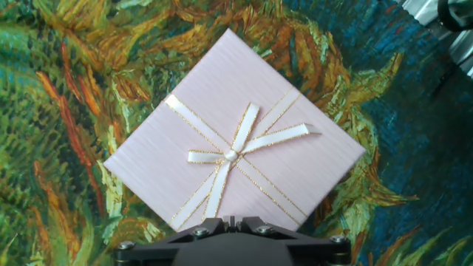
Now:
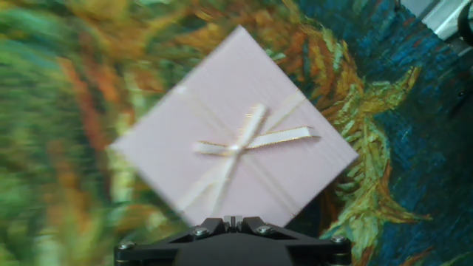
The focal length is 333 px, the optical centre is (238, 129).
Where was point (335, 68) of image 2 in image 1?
[322, 60]
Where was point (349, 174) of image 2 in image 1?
hidden
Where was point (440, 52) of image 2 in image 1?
[421, 37]
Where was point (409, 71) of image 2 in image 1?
[393, 57]
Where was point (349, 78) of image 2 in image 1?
[336, 70]
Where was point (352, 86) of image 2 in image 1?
[339, 77]
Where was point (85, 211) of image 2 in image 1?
[76, 231]
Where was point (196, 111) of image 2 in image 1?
[191, 123]
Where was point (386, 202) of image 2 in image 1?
[376, 187]
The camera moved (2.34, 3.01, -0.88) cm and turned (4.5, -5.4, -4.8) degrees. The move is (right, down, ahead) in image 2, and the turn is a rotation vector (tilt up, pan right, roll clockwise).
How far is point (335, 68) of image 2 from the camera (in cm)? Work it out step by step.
Match in image 1: (322, 60)
Lens distortion: small
Corrected for the turn = (322, 60) rotated by (-4.5, 5.4, 4.8) degrees = (360, 94)
Shift in y = 94 - 68 = 26 px
Pixels from centre = 94 - 129 = -35 px
Depth = (focal length * move down - pixels from centre * move ahead) / shift = (333 * 3.01 - (-35) * (-0.88)) / 26 = (1002.33 - 30.8) / 26 = 971.53 / 26 = 37.4 cm
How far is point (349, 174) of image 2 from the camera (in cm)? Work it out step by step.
Match in image 1: hidden, so can't triangulate
Depth by eye ~ 37.1 cm
